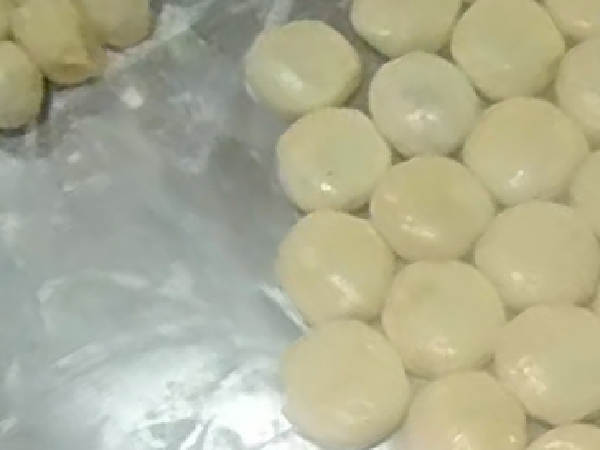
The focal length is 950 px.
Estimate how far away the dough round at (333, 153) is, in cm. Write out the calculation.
Opposite edges: (276, 159), (391, 159)
True span ≈ 6.2 cm
Span in the image = 391 − 276 = 115 px
Distance = focal length × true span ÷ span in the image = 950 × 6.2 ÷ 115 = 51.2 cm
